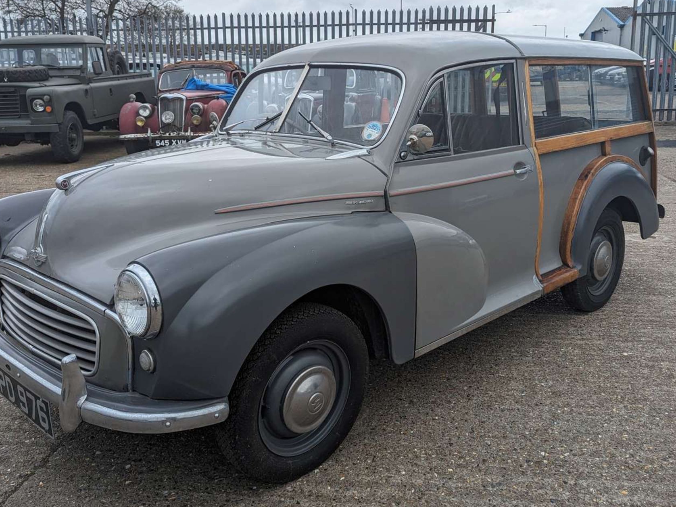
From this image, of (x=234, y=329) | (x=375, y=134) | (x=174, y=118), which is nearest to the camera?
(x=234, y=329)

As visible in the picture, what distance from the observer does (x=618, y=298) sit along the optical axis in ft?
16.2

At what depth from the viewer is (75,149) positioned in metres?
11.3

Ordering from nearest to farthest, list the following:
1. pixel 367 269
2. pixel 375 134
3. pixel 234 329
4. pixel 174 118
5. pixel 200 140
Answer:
pixel 234 329, pixel 367 269, pixel 375 134, pixel 200 140, pixel 174 118

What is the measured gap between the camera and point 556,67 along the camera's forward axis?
13.7 ft

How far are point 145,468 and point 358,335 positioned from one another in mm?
1097

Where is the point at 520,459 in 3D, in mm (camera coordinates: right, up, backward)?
(796, -901, -2953)

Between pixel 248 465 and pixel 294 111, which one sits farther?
pixel 294 111

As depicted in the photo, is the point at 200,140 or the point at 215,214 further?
the point at 200,140

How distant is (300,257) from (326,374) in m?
0.53

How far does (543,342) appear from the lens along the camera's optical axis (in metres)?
4.19

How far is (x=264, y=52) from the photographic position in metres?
16.6

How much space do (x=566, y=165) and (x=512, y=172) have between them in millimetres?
646

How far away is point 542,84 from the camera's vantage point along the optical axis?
13.2ft

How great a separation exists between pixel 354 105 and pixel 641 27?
14780 mm

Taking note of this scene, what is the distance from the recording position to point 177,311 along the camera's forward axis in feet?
7.62

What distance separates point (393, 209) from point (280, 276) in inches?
34.7

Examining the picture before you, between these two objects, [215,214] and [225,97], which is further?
[225,97]

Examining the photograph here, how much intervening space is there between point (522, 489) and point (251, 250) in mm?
1468

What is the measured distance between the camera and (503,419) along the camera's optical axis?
329 cm

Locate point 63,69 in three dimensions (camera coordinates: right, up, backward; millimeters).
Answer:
(-4844, 3239, -11629)

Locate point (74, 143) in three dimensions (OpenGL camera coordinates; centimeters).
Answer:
(-453, 188, -1131)

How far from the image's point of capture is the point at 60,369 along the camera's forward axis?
2588mm
